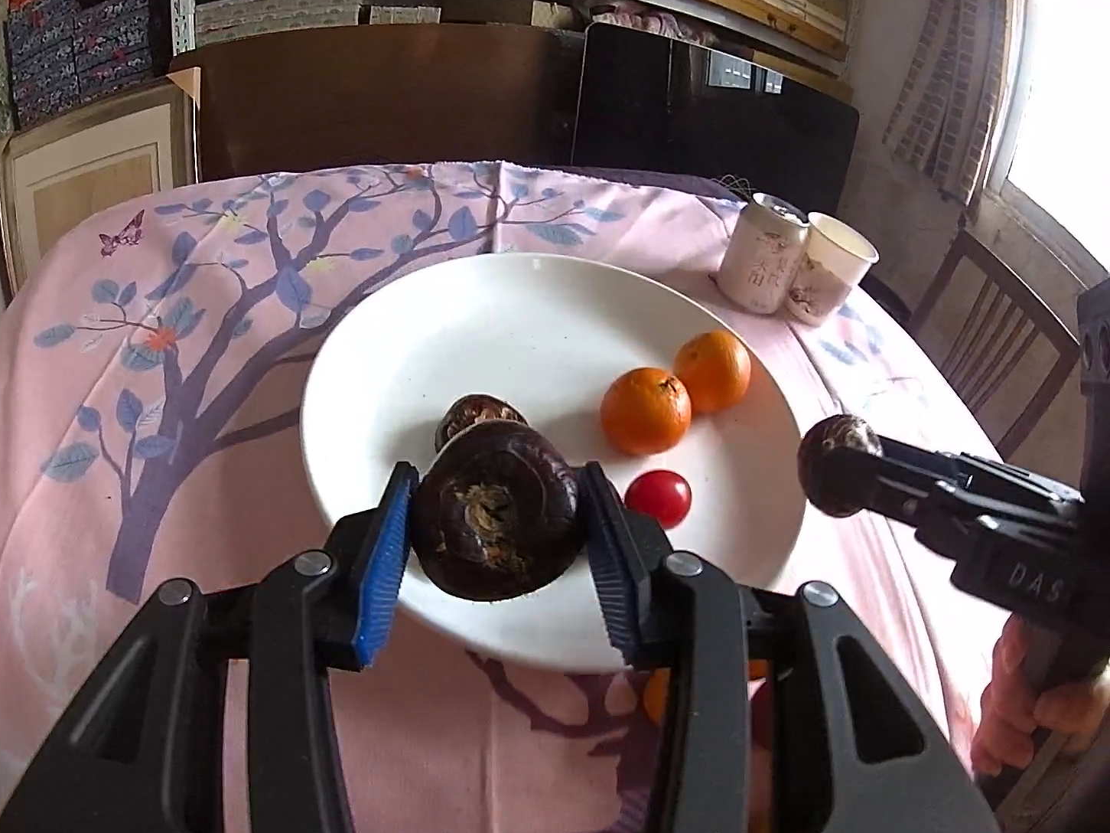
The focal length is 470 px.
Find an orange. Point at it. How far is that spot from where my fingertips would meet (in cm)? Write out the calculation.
Where the fingertips would meet: at (494, 482), depth ~ 13.1 cm
Orange: at (645, 406), depth ~ 21.4 cm
Ahead = object depth - fingertip depth = 21.4 - 13.1 = 8.3 cm
Right of the fingertips ~ 7.1 cm
Down from the fingertips ~ -1.3 cm
Distance = sqrt(ahead**2 + right**2 + down**2) = sqrt(8.3**2 + 7.1**2 + (-1.3)**2) = 11.0 cm
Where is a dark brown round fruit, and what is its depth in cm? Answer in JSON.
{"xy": [496, 527], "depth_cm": 10.4}
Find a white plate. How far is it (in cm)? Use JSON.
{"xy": [542, 334], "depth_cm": 29.6}
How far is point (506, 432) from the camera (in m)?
0.116
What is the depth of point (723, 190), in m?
0.585
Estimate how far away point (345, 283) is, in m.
0.329
